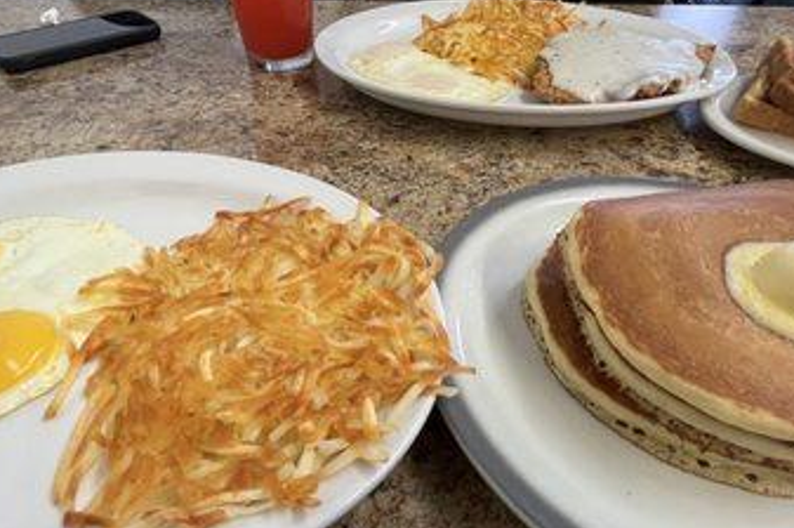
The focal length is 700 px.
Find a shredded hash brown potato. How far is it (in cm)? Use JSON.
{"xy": [248, 371], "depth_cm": 25.1}
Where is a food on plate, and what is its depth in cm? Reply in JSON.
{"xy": [748, 333], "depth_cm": 23.6}
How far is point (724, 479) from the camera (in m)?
0.232
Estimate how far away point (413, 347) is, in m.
0.246
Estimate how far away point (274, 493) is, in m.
0.208
